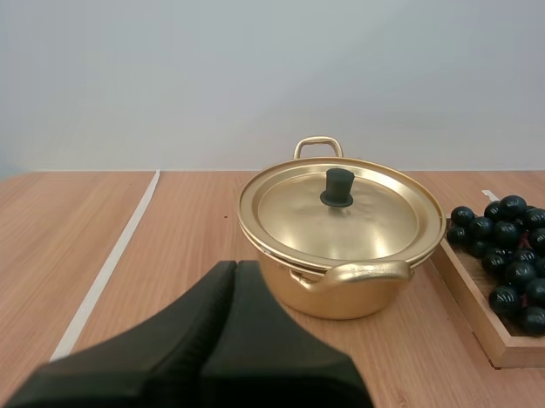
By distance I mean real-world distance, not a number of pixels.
the spot at (78, 147) → the spot at (344, 134) length - 37.6 centimetres
the spot at (142, 220) → the spot at (332, 22) length - 32.1 centimetres
viewer distance to the spot at (321, 42) - 40.7 centimetres
the spot at (64, 97) distance from the spot at (187, 212) - 22.9 centimetres
deeper object, the spot at (78, 147) vs the spot at (332, 22) - The spot at (78, 147)
more distant: the spot at (187, 212) or the spot at (344, 134) - The spot at (344, 134)
camera depth of the spot at (142, 220) - 39.4 centimetres
